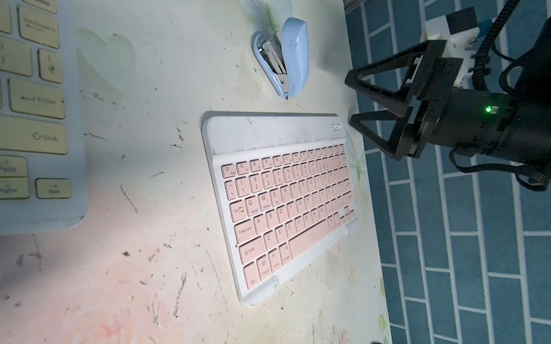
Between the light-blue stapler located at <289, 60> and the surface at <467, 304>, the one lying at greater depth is the surface at <467, 304>.
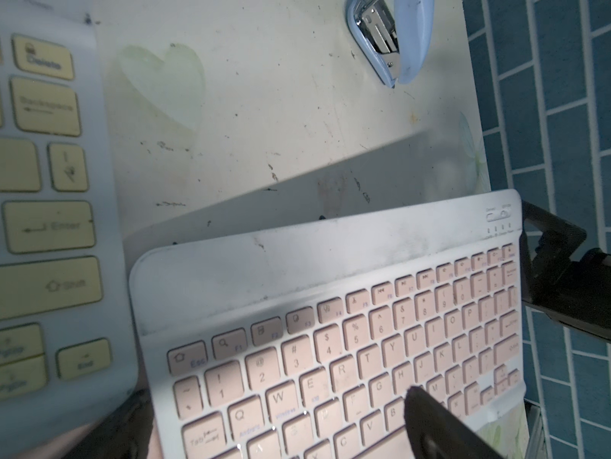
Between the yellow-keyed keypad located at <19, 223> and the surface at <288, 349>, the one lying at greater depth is the surface at <288, 349>.
